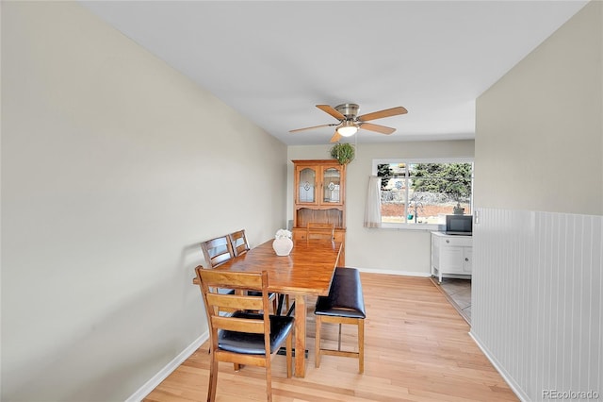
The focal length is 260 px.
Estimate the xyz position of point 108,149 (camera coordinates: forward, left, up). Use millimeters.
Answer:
(1501, 1130, 301)

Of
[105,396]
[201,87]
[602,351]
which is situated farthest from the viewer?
[201,87]

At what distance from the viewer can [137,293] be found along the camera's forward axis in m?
1.70

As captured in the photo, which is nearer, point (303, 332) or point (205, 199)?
point (303, 332)

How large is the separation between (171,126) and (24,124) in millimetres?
911

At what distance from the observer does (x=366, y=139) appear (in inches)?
169

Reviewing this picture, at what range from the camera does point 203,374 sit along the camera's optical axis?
1984 mm

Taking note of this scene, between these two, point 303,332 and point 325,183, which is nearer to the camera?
point 303,332

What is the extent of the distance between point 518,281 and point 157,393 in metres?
2.65

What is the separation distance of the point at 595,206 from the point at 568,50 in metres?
0.87

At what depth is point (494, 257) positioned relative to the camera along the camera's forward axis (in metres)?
2.14

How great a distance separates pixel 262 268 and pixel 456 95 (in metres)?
2.41

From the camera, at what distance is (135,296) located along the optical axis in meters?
1.69

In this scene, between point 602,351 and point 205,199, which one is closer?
point 602,351

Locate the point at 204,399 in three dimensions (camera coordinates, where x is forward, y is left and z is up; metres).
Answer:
(1.74, 0.66, -1.35)

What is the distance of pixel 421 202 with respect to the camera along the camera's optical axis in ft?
15.0

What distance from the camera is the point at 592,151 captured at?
128 centimetres

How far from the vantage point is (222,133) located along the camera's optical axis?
8.96 feet

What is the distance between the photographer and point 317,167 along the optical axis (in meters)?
4.48

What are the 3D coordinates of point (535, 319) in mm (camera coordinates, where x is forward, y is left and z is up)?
(1636, -1496, -756)

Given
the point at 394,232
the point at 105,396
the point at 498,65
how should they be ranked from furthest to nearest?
the point at 394,232, the point at 498,65, the point at 105,396

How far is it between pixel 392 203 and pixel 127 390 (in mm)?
4291

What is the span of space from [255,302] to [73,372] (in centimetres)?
98
